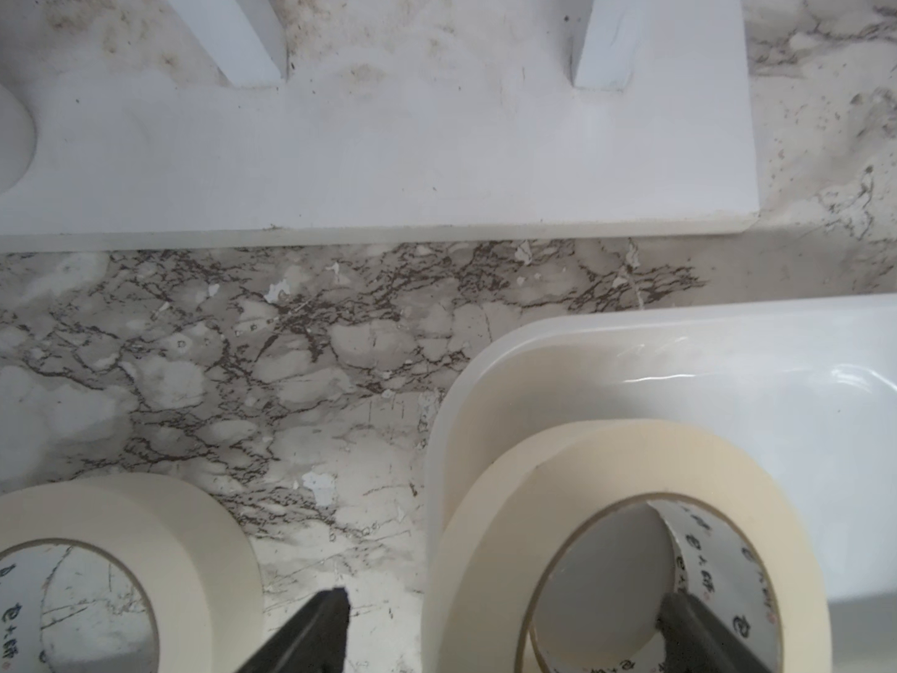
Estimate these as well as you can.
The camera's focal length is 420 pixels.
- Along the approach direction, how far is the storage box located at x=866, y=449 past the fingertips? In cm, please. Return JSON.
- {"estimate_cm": 10.2}
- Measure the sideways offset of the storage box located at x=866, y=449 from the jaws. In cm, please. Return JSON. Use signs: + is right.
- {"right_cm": 17.6}
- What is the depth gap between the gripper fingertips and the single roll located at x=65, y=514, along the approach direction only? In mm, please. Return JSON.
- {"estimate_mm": 55}
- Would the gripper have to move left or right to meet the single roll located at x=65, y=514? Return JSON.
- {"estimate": "left"}
